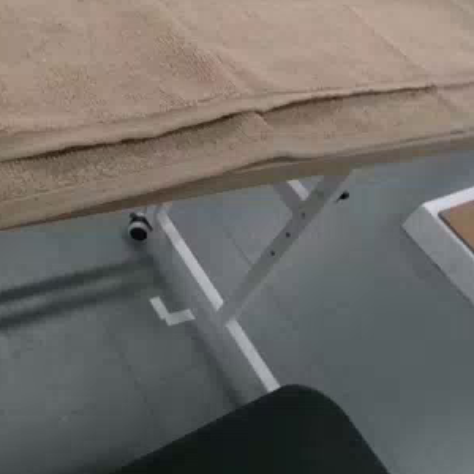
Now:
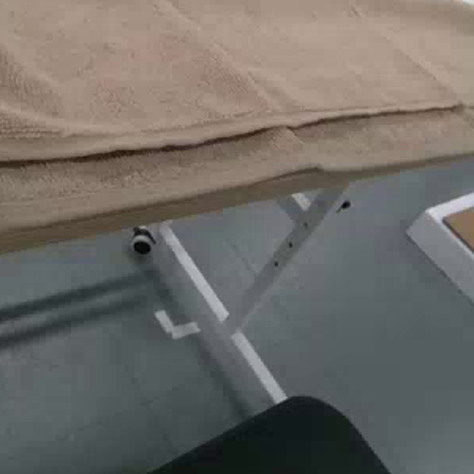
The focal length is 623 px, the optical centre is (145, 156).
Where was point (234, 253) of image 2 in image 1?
[230, 242]
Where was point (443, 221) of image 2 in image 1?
[439, 216]
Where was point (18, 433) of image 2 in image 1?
[11, 416]
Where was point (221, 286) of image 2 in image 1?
[217, 275]
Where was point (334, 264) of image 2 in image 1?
[329, 256]
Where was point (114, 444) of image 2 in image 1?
[107, 429]
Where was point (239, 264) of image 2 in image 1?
[235, 253]
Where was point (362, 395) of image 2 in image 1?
[354, 386]
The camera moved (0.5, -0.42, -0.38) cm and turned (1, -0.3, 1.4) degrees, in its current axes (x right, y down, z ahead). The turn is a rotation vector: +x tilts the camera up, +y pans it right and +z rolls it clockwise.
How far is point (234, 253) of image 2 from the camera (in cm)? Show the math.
Same point in image 1: (230, 242)
Lens distortion: small
With the camera's turn undone = (230, 242) rotated by (-1, 0.3, -1.4) degrees = (236, 251)
Shift in x = 236 - 234 = 2 px, too small to triangulate
Depth by eye ≈ 147.8 cm
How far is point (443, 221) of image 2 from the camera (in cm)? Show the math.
Same point in image 1: (439, 216)
Lens distortion: small
With the camera's turn undone = (439, 216) rotated by (-1, 0.3, -1.4) degrees = (445, 220)
Shift in x = 445 - 443 = 2 px, too small to triangulate
Depth by eye ≈ 173.0 cm
